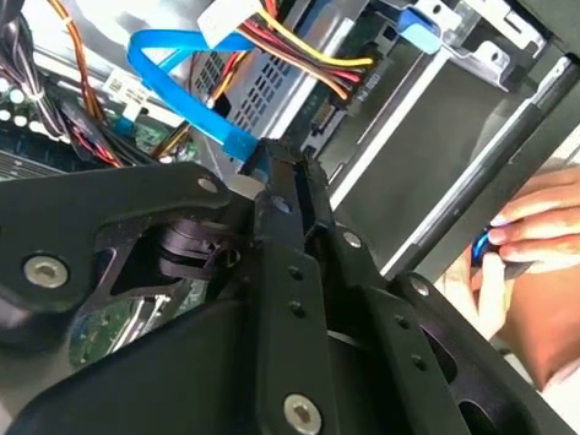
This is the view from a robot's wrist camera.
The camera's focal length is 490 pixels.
What's the distance from my viewpoint to pixel [287, 194]?
Approximately 5.0 in.
What's the distance from my viewpoint to the white plug seen at [229, 10]?
Approximately 6.6 in.
What's the distance from my viewpoint to pixel [334, 26]?
Approximately 7.1 in.
What's the distance from my viewpoint to pixel [168, 380]?
Approximately 2.6 in.
What's the distance from my viewpoint to pixel [272, 175]?
Approximately 5.2 in.
What's the distance from my viewpoint to pixel [443, 245]?
Approximately 8.8 in.
Say the depth of pixel [427, 124].
Approximately 10.2 in.
